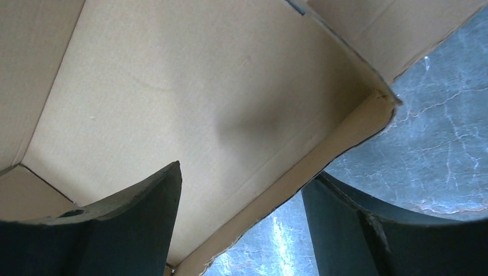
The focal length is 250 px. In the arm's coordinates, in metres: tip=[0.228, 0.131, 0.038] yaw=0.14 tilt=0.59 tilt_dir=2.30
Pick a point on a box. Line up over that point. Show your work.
Box: pixel (236, 87)
Where the gripper would land: (254, 148)
Offset right in the image ≈ -0.012 m
Offset up in the image ≈ 0.042 m
Image right, in the arm's axes = (cos(yaw), sin(yaw)) = (cos(0.14), sin(0.14)) = (0.990, 0.140)
Image up, in the arm's axes = (-sin(yaw), cos(yaw)) = (-0.140, 0.990)
Move = offset right * image right + offset up * image up = -0.012 * (0.990, 0.140) + 0.042 * (-0.140, 0.990) = (-0.018, 0.040) m
Goal = tip + move = (0.228, 0.131) + (-0.018, 0.040) = (0.210, 0.171) m
Length of the move = sqrt((-0.018)^2 + 0.040^2) = 0.044 m
Lined up before the move (within 0.02 m)? 0.044 >= 0.02, so no
